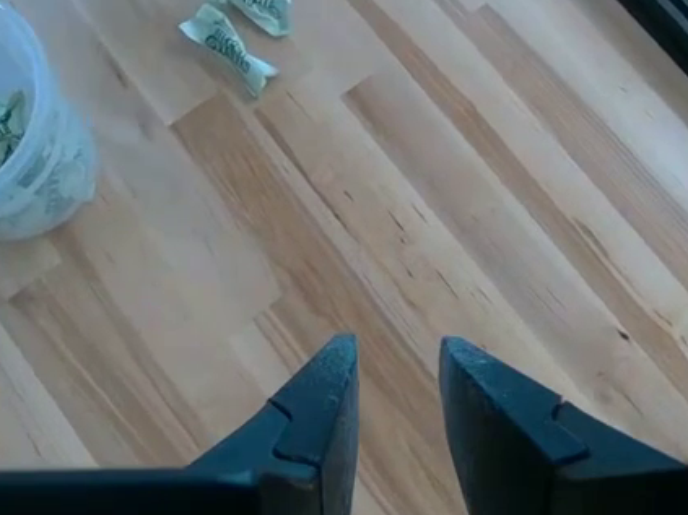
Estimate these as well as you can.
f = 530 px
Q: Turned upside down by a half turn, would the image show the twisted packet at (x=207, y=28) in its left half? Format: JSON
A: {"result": "no"}
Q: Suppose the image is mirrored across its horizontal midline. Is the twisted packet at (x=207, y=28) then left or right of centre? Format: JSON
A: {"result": "left"}
